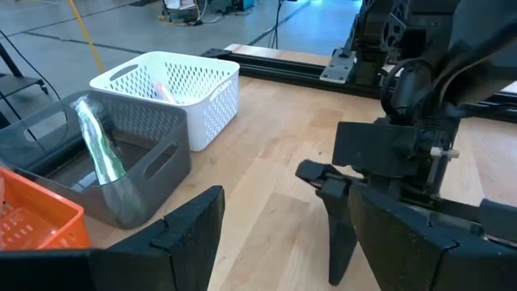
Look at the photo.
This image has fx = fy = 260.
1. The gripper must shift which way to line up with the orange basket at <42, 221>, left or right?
left
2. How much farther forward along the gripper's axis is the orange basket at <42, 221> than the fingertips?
149 millimeters
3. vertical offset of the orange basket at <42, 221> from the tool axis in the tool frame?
down by 123 millimeters
